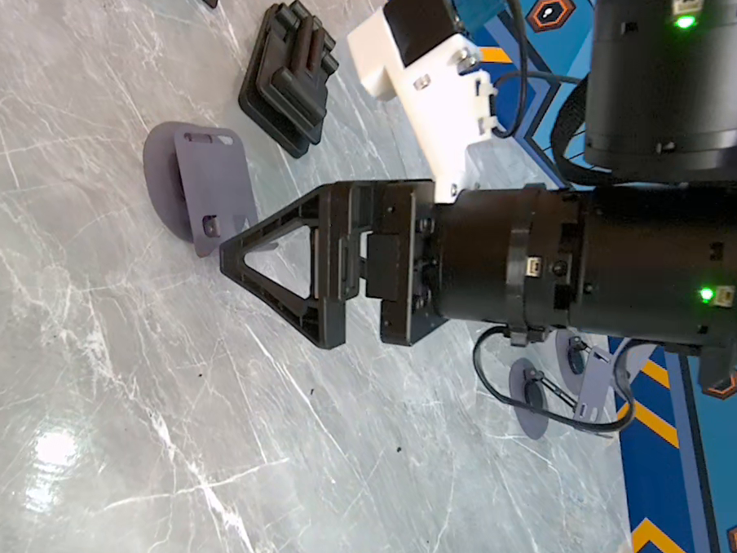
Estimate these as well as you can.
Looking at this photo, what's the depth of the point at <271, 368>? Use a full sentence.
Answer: The point at <271, 368> has a depth from the camera of 37.3 cm.
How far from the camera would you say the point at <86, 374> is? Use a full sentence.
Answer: The distance from the camera to the point at <86, 374> is 26.4 cm.
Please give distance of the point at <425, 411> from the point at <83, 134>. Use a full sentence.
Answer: From the point at <425, 411> to the point at <83, 134> it is 35.1 cm.
